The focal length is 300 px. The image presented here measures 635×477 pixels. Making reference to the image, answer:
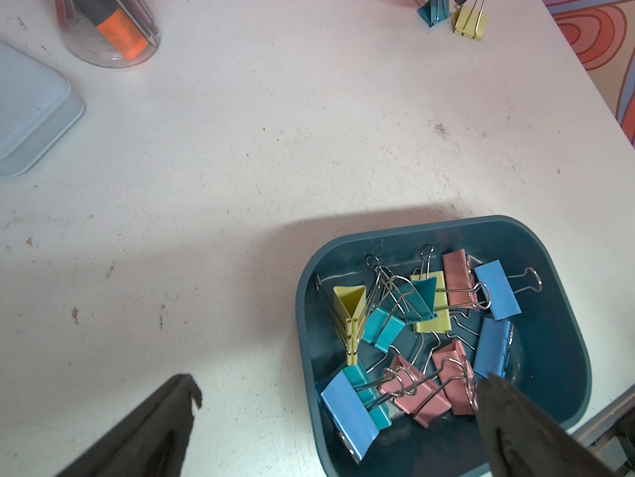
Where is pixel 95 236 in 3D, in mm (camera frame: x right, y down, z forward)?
(-174, -2, 247)

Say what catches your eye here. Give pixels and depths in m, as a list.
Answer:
- clips (429, 298): 0.247 m

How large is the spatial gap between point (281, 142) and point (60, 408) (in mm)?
258

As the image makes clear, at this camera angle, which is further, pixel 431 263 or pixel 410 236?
pixel 431 263

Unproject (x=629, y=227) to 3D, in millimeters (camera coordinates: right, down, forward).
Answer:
(454, -15, 412)

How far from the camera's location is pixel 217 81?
31.6 centimetres

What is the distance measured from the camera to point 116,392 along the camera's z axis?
0.223m

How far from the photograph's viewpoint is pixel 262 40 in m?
0.347

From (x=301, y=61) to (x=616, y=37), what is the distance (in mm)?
616

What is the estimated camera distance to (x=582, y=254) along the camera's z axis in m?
0.373

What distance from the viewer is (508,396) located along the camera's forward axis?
8.0cm

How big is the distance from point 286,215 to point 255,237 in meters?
0.036

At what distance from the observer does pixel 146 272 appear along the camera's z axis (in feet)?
0.815

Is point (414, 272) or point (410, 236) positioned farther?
point (414, 272)

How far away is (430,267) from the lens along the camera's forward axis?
30.8cm

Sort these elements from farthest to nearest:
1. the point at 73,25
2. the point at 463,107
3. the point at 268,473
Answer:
1. the point at 463,107
2. the point at 73,25
3. the point at 268,473

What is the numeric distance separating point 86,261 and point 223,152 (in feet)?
0.453

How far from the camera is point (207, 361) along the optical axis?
0.792 feet
